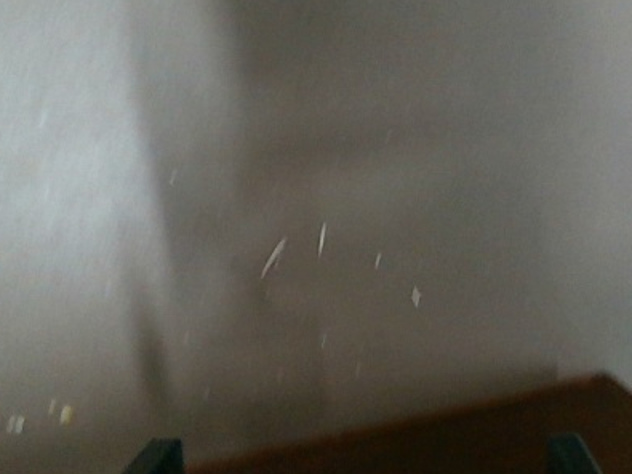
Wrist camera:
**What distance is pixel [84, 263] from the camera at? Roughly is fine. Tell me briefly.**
Roughly 242 millimeters.

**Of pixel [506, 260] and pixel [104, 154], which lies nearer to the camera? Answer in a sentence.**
Pixel [104, 154] sits closer.

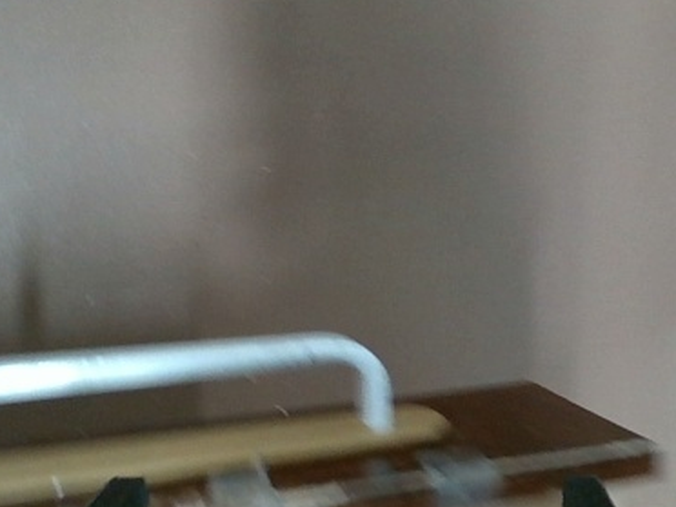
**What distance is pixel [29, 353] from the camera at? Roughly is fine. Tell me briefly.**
Roughly 342 millimeters.

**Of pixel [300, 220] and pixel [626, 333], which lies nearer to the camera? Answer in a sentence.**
Pixel [300, 220] sits closer.

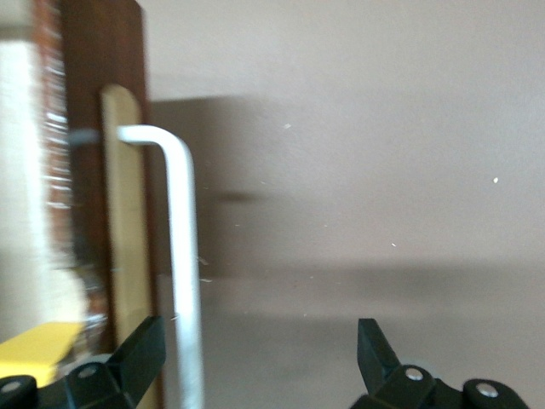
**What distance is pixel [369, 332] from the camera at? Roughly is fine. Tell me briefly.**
Roughly 132 millimeters.

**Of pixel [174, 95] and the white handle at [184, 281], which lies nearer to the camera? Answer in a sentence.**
The white handle at [184, 281] sits closer.

